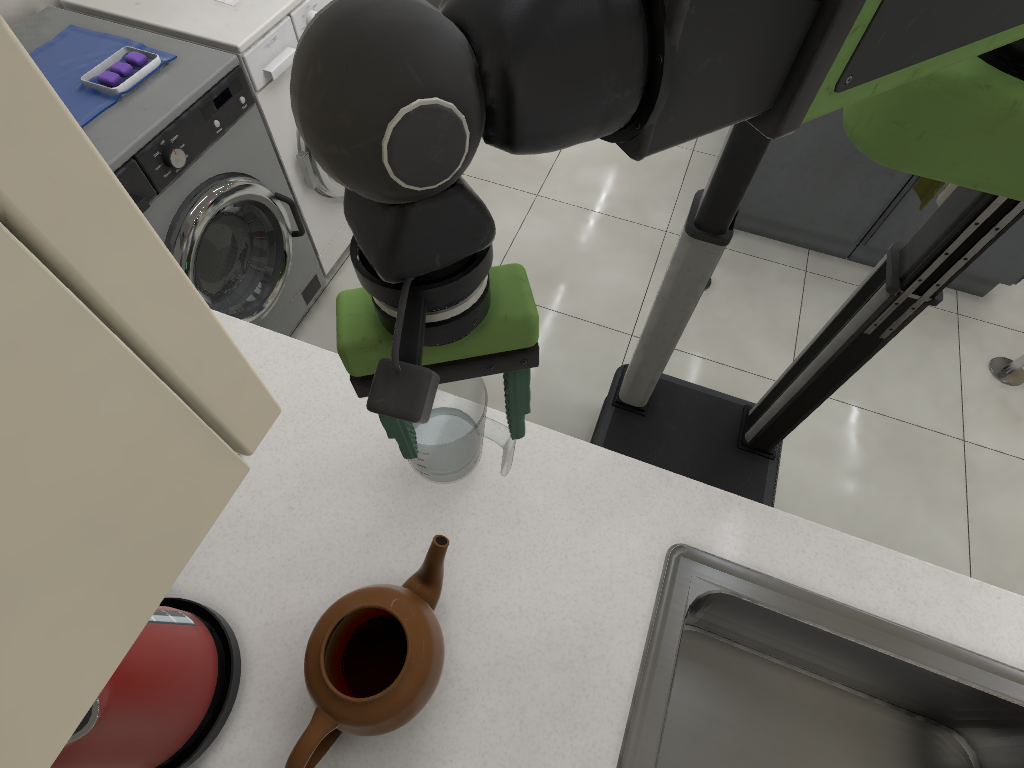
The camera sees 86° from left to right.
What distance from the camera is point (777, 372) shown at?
6.288 ft

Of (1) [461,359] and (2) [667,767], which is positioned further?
(2) [667,767]

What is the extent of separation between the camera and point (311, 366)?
0.812 m

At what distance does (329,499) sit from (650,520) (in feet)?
1.370

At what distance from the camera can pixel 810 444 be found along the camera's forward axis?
5.834ft

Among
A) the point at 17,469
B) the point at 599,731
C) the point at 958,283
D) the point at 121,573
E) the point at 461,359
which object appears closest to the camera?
the point at 17,469

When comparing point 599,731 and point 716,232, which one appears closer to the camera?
point 599,731

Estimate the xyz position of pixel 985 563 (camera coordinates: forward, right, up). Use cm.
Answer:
(159.9, 138.5, -52.5)

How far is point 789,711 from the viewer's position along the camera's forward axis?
751 millimetres

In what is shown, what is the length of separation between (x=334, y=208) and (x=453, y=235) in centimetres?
192.1

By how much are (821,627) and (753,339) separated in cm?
150.1

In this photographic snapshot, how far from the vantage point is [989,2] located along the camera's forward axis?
28.2 centimetres

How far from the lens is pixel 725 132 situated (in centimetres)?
259.9

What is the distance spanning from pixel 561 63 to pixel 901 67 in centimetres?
21.3

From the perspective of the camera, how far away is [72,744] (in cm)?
41.9

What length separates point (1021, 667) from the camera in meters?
0.633

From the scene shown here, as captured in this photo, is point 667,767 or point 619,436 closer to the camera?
point 667,767

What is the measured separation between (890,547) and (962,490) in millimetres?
343

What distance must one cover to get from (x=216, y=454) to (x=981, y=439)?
2.332m

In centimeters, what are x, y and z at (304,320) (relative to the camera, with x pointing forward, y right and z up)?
(197.3, -74.9, 22.9)

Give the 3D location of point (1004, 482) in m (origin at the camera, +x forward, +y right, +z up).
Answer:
(1.730, 1.558, -0.312)

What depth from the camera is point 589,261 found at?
7.076 feet

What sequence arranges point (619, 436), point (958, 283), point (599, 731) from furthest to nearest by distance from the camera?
point (958, 283) > point (619, 436) > point (599, 731)
